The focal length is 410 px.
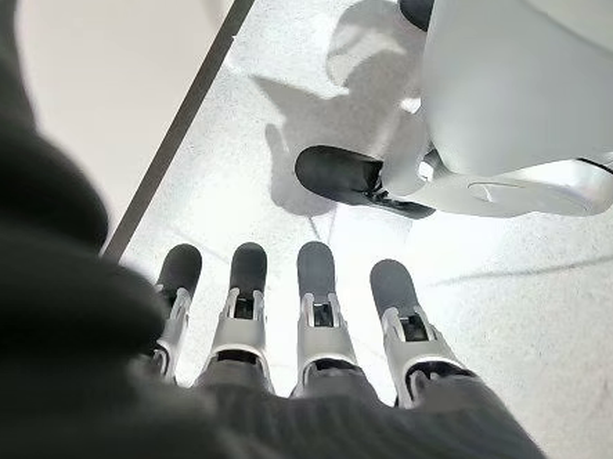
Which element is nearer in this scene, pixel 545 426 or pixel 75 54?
pixel 75 54

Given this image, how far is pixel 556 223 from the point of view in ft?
1.630

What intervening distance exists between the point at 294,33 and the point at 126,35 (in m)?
0.257

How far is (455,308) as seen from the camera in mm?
502

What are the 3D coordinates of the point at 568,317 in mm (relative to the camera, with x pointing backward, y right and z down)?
(-489, 283, 98)

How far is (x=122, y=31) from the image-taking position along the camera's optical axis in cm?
32.2

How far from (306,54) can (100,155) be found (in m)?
0.291

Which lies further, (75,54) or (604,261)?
(604,261)

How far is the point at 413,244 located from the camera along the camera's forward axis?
1.677ft

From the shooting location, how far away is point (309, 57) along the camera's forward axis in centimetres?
53.1

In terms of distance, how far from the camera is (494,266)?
1.641ft

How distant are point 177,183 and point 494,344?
0.430 meters

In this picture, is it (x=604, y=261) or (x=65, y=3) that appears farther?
(x=604, y=261)

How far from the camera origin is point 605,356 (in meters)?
0.483

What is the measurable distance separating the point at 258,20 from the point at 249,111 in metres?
0.114

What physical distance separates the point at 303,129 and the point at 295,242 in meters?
0.142

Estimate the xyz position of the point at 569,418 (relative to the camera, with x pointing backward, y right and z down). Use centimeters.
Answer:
(-48.2, 28.6, 20.9)

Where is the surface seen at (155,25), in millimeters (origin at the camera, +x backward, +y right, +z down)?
(-356, -132, -178)

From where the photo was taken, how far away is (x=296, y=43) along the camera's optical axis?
533 millimetres

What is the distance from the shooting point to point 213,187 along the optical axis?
0.529 m

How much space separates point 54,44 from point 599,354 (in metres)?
0.594
